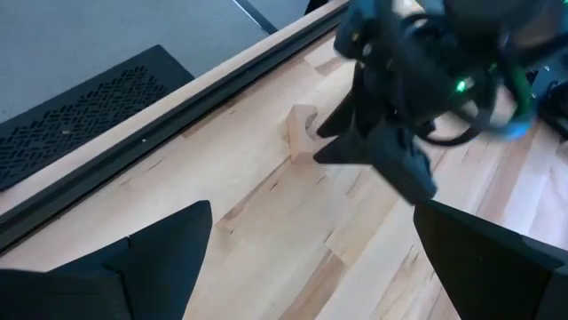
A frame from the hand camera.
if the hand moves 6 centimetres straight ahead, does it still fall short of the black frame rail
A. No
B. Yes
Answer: B. Yes
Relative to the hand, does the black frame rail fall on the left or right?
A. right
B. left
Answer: B. left
